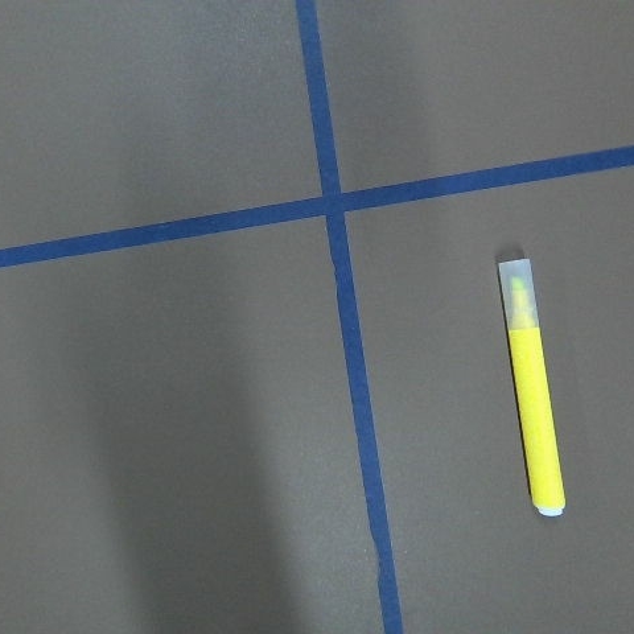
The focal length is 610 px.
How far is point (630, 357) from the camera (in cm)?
31.9
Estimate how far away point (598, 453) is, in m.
0.322
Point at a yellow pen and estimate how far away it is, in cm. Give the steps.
Position in the image: (515, 274)
Edge pixels: (513, 260), (550, 515)
Size in the image = sqrt((550 - 513)^2 + (515 - 260)^2) = 258 px
Physical size: about 13.3 cm
Depth = focal length * physical size / size in the image = 610 * 13.3 / 258 = 31.4 cm
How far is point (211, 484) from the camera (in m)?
0.340
